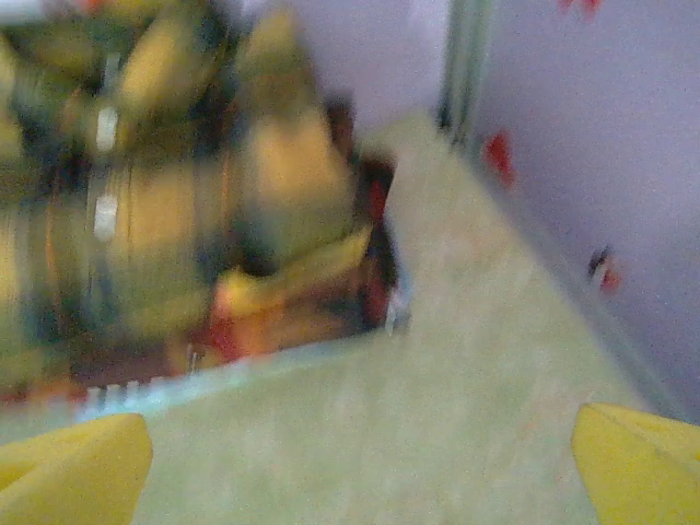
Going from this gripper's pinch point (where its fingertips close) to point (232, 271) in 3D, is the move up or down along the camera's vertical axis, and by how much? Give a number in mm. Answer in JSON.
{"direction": "up", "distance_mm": 31}

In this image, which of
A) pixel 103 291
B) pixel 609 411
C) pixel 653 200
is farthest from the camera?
pixel 653 200

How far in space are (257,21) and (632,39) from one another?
27.7 centimetres

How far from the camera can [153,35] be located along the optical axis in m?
0.288

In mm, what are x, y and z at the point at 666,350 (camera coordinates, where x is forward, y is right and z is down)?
(338, 252, 70)

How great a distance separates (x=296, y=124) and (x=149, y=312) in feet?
0.470

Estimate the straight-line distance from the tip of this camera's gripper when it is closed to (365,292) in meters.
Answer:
0.164

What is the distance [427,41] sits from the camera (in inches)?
16.77

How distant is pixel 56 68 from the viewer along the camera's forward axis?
308 millimetres

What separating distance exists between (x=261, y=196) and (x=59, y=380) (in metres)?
0.185

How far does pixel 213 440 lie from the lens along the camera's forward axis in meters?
0.333

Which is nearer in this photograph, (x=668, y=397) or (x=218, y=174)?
(x=218, y=174)

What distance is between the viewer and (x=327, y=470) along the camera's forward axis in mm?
314

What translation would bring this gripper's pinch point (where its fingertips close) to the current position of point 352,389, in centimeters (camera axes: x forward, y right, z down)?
(24.9, -0.2, 6.5)

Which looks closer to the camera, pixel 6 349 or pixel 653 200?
pixel 6 349

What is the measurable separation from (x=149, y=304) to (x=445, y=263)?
249 millimetres

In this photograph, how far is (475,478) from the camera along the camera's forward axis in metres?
0.302

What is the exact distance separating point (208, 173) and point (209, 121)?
0.046 m

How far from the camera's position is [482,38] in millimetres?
413

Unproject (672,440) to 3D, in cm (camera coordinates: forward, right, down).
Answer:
(7.2, 5.4, 3.0)

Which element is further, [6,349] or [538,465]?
[538,465]

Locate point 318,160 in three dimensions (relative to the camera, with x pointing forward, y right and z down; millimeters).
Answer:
(245, -20, -59)

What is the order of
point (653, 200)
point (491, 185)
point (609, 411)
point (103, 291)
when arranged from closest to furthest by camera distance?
1. point (609, 411)
2. point (103, 291)
3. point (653, 200)
4. point (491, 185)

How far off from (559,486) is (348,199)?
0.246 meters

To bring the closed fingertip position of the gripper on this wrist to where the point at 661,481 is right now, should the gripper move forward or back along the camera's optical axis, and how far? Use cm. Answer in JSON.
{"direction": "back", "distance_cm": 2.5}

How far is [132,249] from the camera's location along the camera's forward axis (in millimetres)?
250

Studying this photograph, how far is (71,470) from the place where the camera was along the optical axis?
0.071 m
